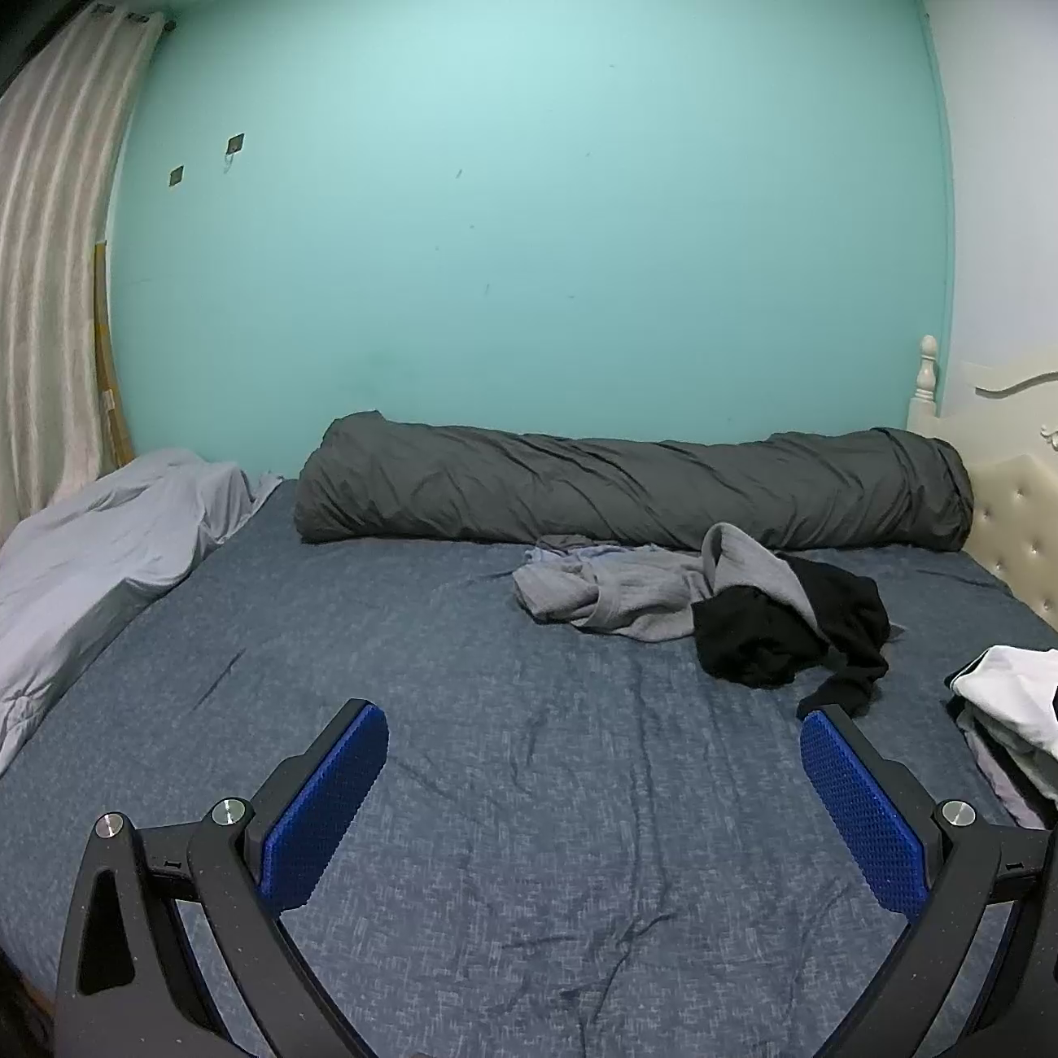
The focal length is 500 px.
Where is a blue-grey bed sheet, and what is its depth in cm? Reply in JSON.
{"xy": [593, 850], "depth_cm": 49.3}
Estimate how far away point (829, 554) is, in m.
1.14
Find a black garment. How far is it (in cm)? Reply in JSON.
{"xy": [752, 640], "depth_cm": 72.5}
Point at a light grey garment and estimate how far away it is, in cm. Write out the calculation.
Pixel: (639, 592)
Opposite edges: (517, 594), (794, 575)
Span in pixels = sqrt((794 - 517)^2 + (594 - 575)^2) = 278 px
Physical span ≈ 47.3 cm
Depth = focal length * physical span / span in pixels = 500 * 47.3 / 278 = 85.1 cm
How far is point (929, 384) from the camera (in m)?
1.24
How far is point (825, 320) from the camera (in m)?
1.21
